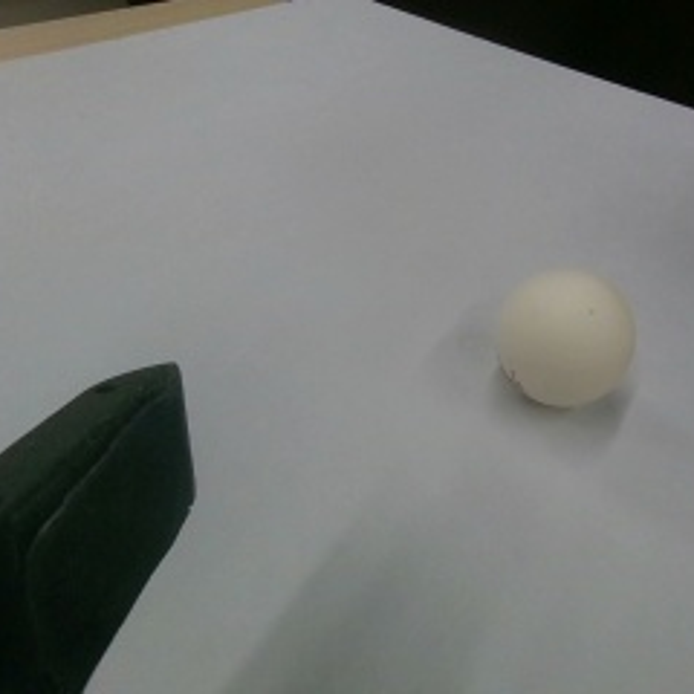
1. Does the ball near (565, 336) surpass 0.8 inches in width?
Yes.
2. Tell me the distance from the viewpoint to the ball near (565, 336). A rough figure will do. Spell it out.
Six inches.
